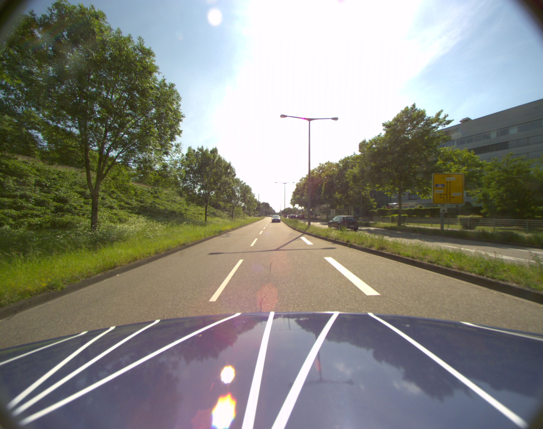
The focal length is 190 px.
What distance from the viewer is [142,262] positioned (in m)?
6.39

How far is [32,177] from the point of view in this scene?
12.0m

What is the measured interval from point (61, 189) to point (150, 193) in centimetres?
1244

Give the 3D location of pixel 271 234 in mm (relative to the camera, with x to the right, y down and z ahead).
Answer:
(-104, 1473, 15751)

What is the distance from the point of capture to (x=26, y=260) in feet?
17.7

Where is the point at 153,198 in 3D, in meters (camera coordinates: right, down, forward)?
(-15.46, -2.41, 24.84)

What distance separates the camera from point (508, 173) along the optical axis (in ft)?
74.8

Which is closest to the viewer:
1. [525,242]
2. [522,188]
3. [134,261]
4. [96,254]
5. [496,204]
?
[134,261]

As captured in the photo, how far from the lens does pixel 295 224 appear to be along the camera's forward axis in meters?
20.9

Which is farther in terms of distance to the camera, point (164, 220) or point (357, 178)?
point (357, 178)

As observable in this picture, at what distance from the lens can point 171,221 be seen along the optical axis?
18.4 metres

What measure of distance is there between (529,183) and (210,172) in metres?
35.9

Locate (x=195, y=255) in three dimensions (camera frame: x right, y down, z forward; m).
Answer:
(-3.35, 1.68, 8.30)

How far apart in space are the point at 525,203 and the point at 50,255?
38478mm

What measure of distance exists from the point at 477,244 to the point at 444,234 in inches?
127

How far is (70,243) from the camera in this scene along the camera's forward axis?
7.65 metres

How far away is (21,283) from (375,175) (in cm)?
2472

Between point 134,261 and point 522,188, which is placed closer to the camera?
point 134,261

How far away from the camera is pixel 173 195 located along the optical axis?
30.5 metres

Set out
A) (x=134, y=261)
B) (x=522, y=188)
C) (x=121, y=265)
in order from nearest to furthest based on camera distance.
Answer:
(x=121, y=265) → (x=134, y=261) → (x=522, y=188)

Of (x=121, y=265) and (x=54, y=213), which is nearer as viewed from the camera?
(x=121, y=265)

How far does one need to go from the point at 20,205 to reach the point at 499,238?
2696 cm

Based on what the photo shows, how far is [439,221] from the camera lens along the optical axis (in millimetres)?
34464
